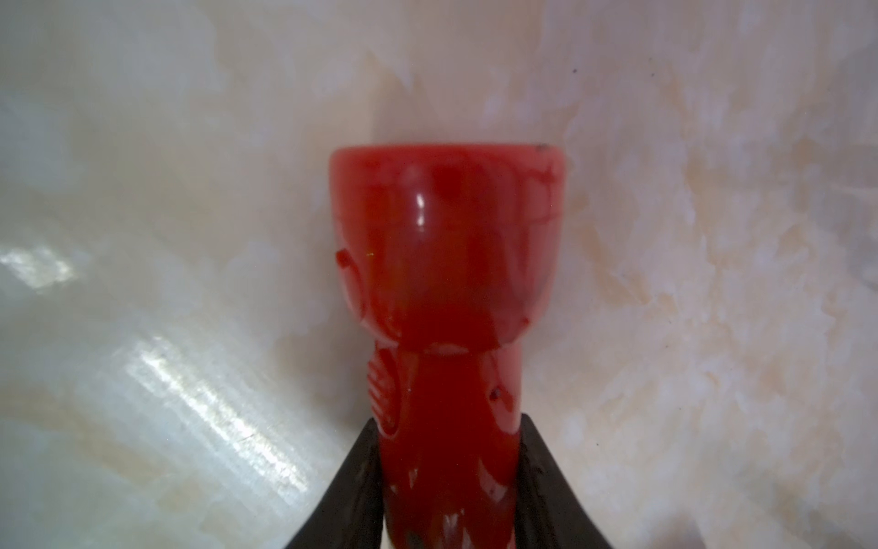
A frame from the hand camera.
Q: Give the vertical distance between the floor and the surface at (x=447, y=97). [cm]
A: Approx. 0.0 centimeters.
